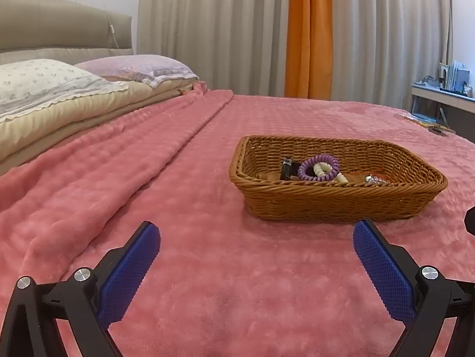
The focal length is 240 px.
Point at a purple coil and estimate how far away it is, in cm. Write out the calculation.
Location: (324, 158)
Edges: (298, 168), (339, 168)
Span in pixels = 339 - 298 = 41 px
Real span ≈ 5.3 cm
Distance = focal length · real span / span in pixels = 240 · 5.3 / 41 = 31.0 cm
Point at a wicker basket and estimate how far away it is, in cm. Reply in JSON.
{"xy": [350, 199], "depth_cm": 25.7}
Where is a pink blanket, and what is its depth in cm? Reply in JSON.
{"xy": [247, 311], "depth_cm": 16.1}
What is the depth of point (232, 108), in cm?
101.2
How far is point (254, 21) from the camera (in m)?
1.864
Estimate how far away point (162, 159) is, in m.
0.404
